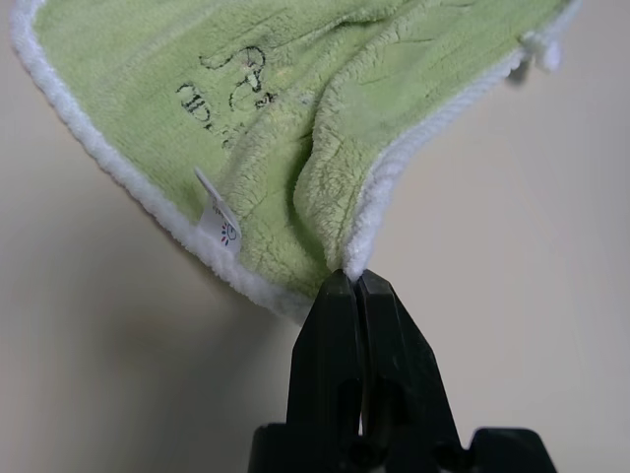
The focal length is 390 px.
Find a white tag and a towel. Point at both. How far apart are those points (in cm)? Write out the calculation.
White tag: at (218, 222), depth ≈ 14.7 cm
Towel: at (263, 123), depth ≈ 16.2 cm
Offset across the image ≈ 4.4 cm
Depth offset = 16.2 − 14.7 = 1.5 cm
Distance = √(offset across the image² + depth offset²) = √(4.4² + 1.5²) = 4.6 cm
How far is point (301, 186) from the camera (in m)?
0.142
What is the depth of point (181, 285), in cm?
17.4
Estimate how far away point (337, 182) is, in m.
0.136
